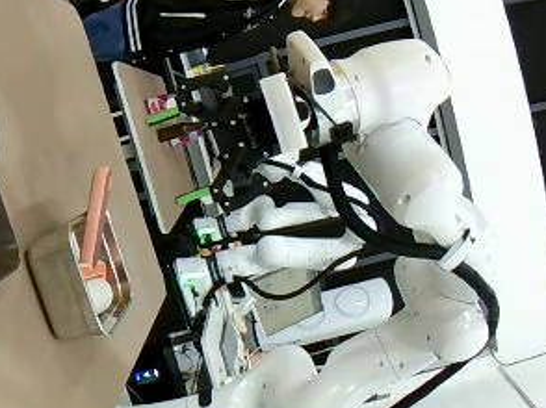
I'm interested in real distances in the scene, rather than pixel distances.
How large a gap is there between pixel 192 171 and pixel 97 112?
2143 mm

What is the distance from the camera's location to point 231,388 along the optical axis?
1169 millimetres

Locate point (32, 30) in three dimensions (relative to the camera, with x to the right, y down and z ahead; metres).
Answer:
(-0.333, -0.254, 0.898)

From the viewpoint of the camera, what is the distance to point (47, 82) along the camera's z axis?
907mm

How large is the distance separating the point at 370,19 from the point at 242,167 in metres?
4.18

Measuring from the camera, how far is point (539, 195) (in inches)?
186.42

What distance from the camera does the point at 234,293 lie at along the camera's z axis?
9.298ft

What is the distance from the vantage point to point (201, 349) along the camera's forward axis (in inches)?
88.77

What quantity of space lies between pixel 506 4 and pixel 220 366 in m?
3.45

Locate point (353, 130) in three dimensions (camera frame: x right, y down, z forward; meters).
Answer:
(0.093, -0.085, 0.771)

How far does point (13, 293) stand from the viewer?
591 millimetres

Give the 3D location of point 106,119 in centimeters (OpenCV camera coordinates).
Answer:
(-30.3, -16.0, 121.9)

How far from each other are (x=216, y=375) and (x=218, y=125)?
69.11 inches

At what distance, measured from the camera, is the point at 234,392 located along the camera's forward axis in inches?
45.62

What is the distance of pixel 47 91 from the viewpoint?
891 mm

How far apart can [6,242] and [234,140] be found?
27.7cm

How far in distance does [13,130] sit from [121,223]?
400 millimetres

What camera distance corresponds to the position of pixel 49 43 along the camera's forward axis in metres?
0.96
